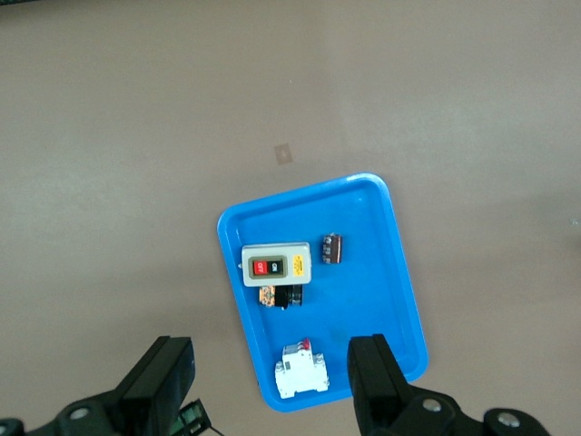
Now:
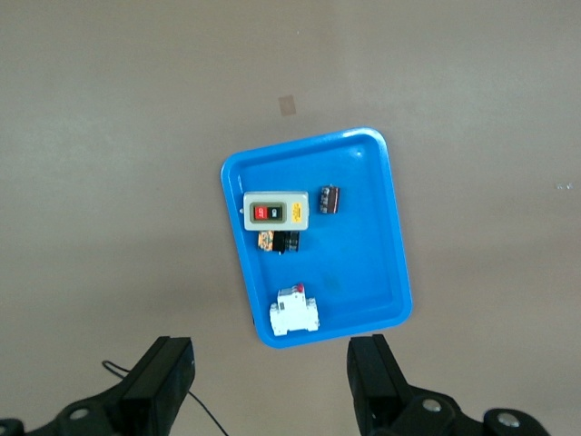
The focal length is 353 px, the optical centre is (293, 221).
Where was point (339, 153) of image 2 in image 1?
[339, 199]
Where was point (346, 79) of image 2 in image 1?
[342, 124]
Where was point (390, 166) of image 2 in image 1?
[394, 210]
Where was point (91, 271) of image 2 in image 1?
[84, 335]
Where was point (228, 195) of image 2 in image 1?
[225, 250]
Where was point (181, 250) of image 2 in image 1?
[178, 308]
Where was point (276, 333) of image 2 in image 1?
[283, 396]
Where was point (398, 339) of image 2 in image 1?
hidden
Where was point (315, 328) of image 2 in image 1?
[325, 388]
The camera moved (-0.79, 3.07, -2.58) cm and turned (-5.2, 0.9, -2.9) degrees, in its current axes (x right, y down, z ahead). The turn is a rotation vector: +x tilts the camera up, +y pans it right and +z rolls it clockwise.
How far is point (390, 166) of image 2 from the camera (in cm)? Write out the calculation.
In image 1: (394, 210)
Lens distortion: small
Corrected for the turn = (394, 210) rotated by (5.2, -0.9, 2.9) degrees = (390, 183)
Disparity in y = 183 - 166 = 17 px
Pixels from centre = 183 - 221 = -38 px
Depth = (focal length × move down - pixels from centre × move ahead) / disparity = (353 × 3.07 - (-38) × (-2.58)) / 17 = (1083.71 - 98.04) / 17 = 985.67 / 17 = 58.0 cm
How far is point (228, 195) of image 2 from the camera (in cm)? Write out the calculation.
In image 1: (225, 250)
Lens distortion: small
Corrected for the turn = (225, 250) rotated by (5.2, -0.9, 2.9) degrees = (219, 214)
Disparity in y = 214 - 195 = 19 px
Pixels from centre = 214 - 221 = -7 px
Depth = (focal length × move down - pixels from centre × move ahead) / disparity = (353 × 3.07 - (-7) × (-2.58)) / 19 = (1083.71 - 18.06) / 19 = 1065.65 / 19 = 56.1 cm
